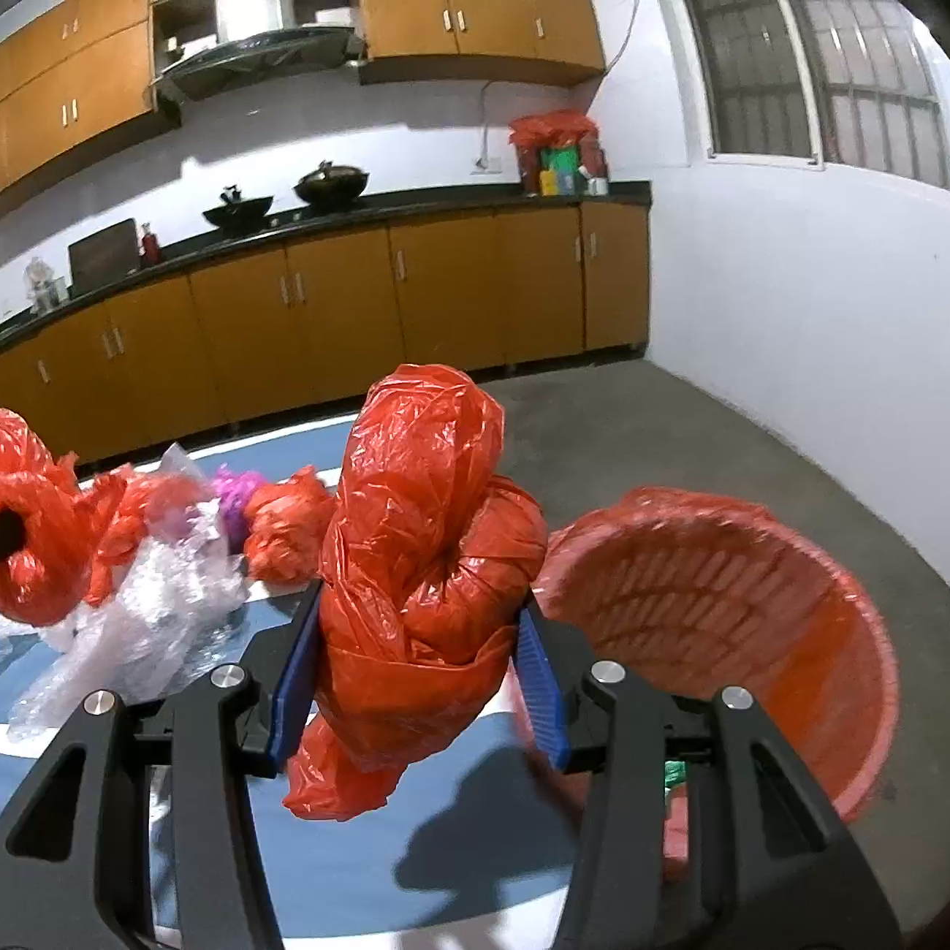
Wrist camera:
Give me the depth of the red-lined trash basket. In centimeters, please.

~33.3 centimeters.

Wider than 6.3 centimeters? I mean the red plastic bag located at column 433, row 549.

No.

